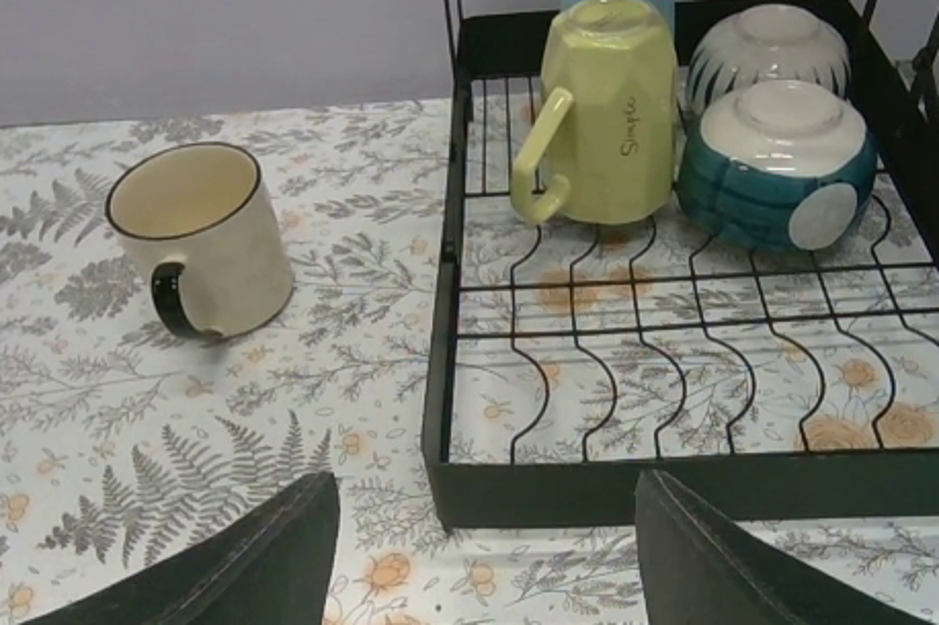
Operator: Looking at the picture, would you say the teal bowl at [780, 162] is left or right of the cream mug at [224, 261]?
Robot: right
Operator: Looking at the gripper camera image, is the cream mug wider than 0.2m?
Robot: nope
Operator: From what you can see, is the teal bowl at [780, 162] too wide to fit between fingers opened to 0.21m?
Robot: nope
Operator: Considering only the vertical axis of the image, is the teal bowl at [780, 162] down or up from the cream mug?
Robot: up
